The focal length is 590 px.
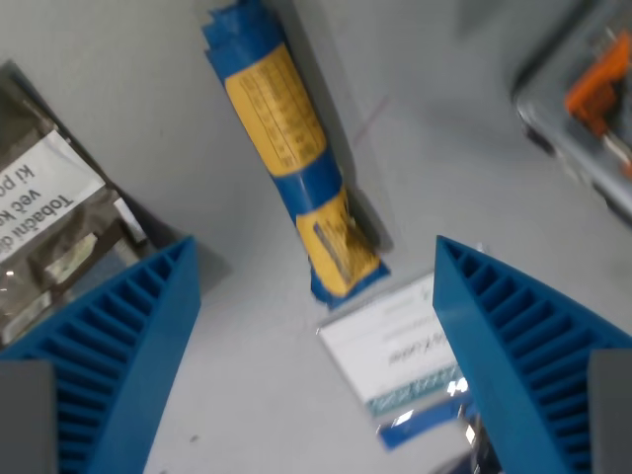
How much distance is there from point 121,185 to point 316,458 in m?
0.21

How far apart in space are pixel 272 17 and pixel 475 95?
105mm

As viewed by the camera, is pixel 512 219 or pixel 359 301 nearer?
pixel 512 219

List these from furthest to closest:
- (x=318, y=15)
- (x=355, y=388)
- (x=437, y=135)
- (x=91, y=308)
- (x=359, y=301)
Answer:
(x=355, y=388) > (x=359, y=301) > (x=437, y=135) > (x=318, y=15) > (x=91, y=308)

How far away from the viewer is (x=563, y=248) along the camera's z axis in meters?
0.33

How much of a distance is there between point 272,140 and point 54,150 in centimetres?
11.6

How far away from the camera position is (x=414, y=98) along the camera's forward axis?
294mm

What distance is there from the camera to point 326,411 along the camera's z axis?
1.214ft

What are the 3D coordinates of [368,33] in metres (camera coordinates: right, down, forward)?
(0.023, -0.099, 0.282)

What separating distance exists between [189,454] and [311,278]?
15.9 cm

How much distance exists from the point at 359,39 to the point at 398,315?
15.3 cm

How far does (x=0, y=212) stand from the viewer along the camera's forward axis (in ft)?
1.03

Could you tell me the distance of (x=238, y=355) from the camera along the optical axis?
1.163 ft

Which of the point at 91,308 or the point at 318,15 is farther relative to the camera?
the point at 318,15

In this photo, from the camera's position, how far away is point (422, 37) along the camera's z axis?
28.2 centimetres

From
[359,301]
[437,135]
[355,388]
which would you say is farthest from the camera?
[355,388]

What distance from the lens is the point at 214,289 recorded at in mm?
337

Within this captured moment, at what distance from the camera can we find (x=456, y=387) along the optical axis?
36.1 centimetres

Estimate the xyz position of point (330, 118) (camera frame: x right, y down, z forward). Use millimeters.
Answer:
(6, -62, 298)

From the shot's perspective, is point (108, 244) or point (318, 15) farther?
point (108, 244)

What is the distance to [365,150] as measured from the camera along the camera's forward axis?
305 mm

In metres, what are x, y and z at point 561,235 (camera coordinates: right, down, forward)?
(0.130, -0.004, 0.323)

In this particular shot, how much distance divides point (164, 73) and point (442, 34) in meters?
0.13
